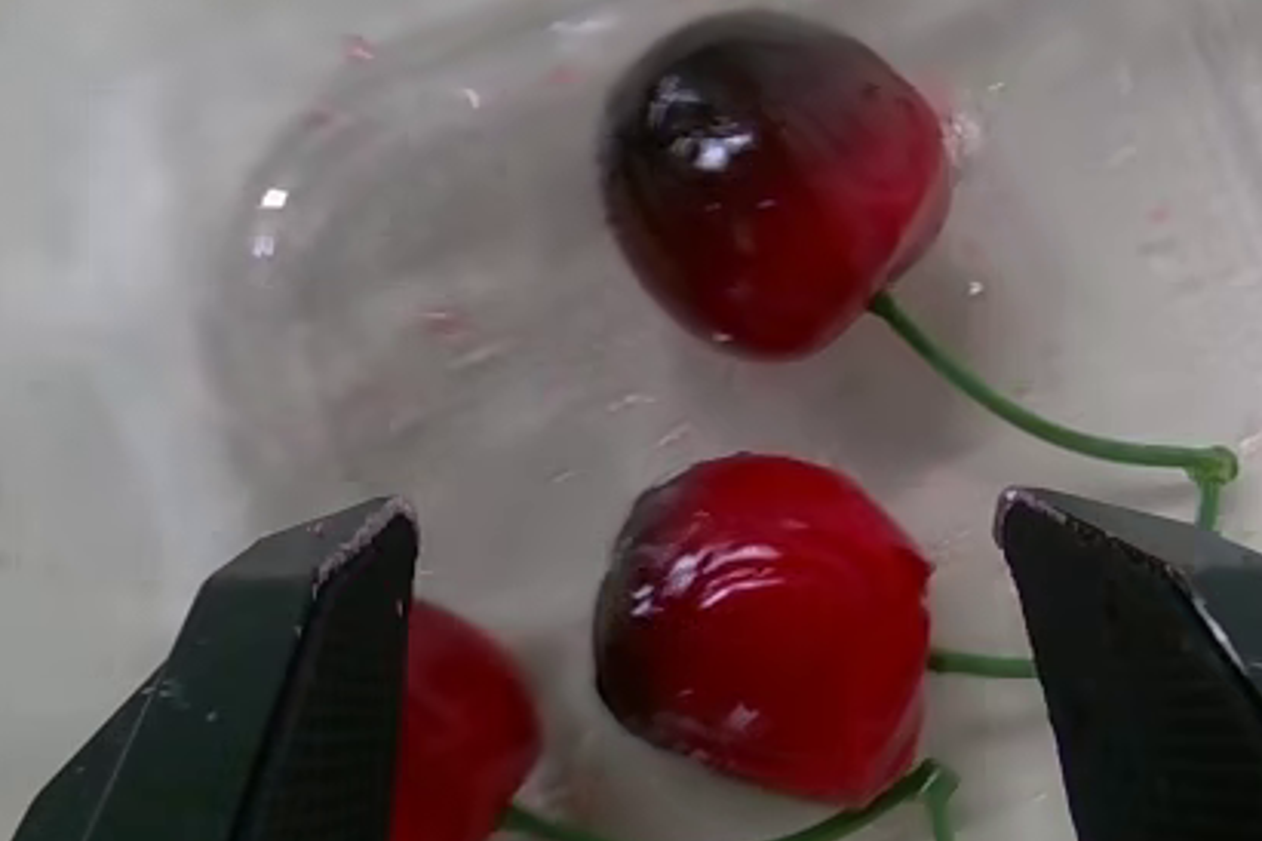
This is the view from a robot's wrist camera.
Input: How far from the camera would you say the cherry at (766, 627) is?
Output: 9.6 centimetres
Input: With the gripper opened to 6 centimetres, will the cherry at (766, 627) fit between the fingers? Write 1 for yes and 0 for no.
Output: 1
